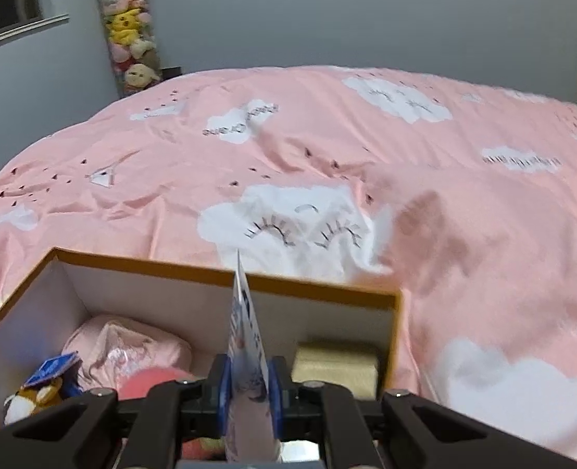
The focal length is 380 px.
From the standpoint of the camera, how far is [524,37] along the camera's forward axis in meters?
1.505

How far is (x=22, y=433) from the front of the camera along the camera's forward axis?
0.060 meters

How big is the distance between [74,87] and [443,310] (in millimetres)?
2052

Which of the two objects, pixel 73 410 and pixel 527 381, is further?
pixel 527 381

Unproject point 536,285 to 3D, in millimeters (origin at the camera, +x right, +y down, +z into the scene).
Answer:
(194, 34, 257)

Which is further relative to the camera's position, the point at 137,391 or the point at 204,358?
the point at 204,358

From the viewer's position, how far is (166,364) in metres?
0.297

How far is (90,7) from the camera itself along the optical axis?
1700 millimetres

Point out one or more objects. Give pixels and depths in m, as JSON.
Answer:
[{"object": "bed", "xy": [466, 234], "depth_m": 0.310}]

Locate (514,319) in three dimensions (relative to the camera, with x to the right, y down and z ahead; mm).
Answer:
(167, 57, 246)

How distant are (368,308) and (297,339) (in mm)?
66

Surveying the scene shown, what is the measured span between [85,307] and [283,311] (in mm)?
219

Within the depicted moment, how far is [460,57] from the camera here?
5.532ft

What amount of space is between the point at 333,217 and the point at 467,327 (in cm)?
21.6

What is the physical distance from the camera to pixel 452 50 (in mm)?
1677

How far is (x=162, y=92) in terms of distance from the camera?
3.660 ft

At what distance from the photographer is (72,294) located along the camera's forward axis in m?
0.334
